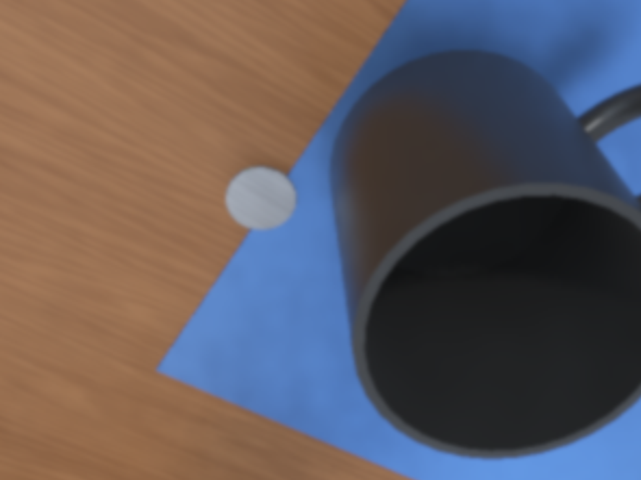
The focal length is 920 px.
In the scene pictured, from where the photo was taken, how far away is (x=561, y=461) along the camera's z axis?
37.9 centimetres

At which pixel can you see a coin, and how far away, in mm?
(261, 196), 306 mm

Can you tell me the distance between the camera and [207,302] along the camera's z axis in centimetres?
32.8

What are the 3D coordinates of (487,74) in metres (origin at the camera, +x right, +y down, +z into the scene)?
(0.049, -0.048, 0.266)

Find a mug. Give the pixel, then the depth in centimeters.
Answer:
[511, 276], 31.2 centimeters

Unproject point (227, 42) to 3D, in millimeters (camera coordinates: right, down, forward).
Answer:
(-28, -60, 282)

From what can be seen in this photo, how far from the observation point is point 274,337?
338 millimetres

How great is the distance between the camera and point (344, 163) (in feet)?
0.905

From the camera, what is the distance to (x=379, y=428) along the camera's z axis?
1.192 ft

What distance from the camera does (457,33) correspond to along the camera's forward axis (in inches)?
11.12

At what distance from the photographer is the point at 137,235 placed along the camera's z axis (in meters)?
0.314

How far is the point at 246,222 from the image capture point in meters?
0.310
